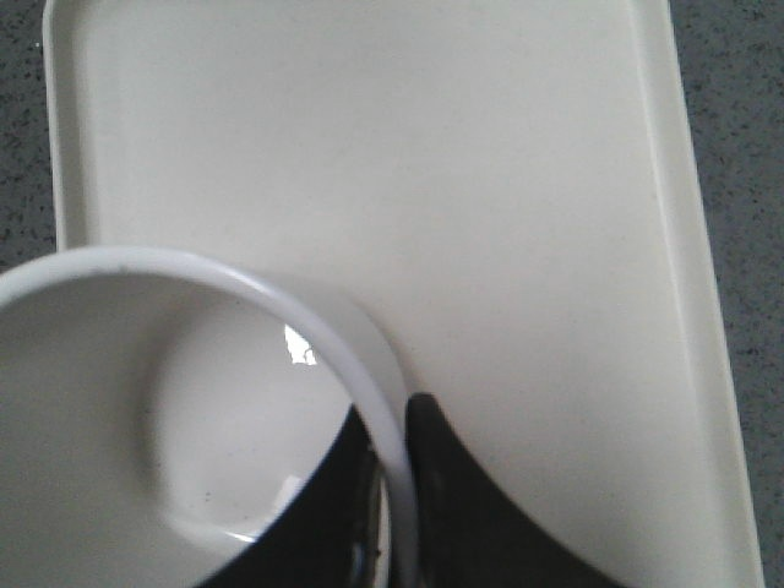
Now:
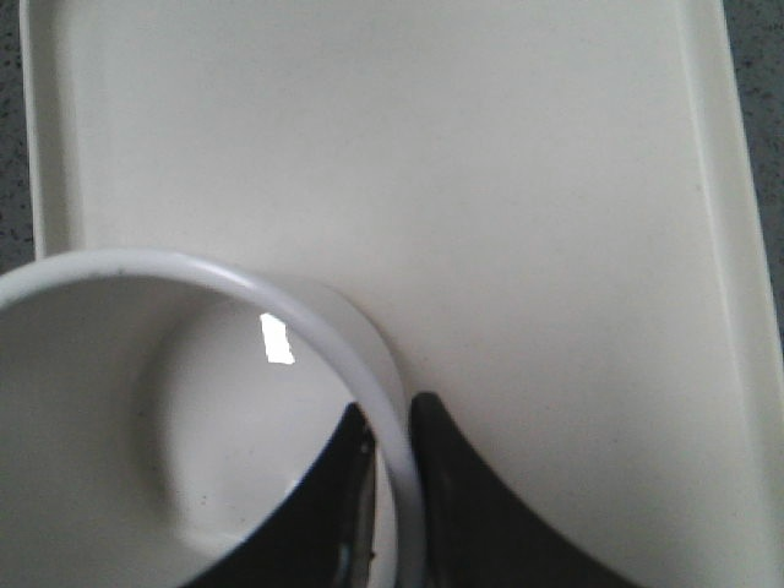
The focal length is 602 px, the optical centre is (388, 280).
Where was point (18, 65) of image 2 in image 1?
[39, 77]
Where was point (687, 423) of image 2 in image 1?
[645, 405]
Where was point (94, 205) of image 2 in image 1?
[110, 206]
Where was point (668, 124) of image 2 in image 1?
[627, 140]
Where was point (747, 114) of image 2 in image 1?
[697, 132]
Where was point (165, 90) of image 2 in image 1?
[177, 101]
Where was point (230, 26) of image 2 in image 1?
[237, 45]
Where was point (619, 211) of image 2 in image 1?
[585, 216]
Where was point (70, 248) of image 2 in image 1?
[85, 245]
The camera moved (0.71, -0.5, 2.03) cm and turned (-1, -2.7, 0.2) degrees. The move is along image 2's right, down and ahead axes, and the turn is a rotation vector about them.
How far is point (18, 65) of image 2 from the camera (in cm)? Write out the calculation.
In image 1: (39, 77)
Lens distortion: small
With the camera's turn undone = (39, 77) rotated by (1, 2.7, -0.2) degrees = (73, 72)
Disparity in x = 73 − 18 = 55 px
Pixels from centre = 73 − 388 = -315 px
Depth = (focal length × move right − pixels from centre × move ahead) ÷ disparity = (602 × 0.71 − (-315) × 2.03) ÷ 55 = (427.42 − (-639.45)) ÷ 55 = 1066.87 ÷ 55 = 19.4 cm
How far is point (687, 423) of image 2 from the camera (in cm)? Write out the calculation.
In image 1: (645, 405)
Lens distortion: small
With the camera's turn undone = (645, 405) rotated by (1, 2.7, -0.2) degrees = (679, 396)
Disparity in y = 396 − 423 = -27 px
Pixels from centre = 396 − 280 = 116 px
Depth = (focal length × move down − pixels from centre × move ahead) ÷ disparity = (602 × (-0.5) − 116 × 2.03) ÷ (-27) = (-301 − 235.48) ÷ (-27) = -536.48 ÷ (-27) = 19.9 cm
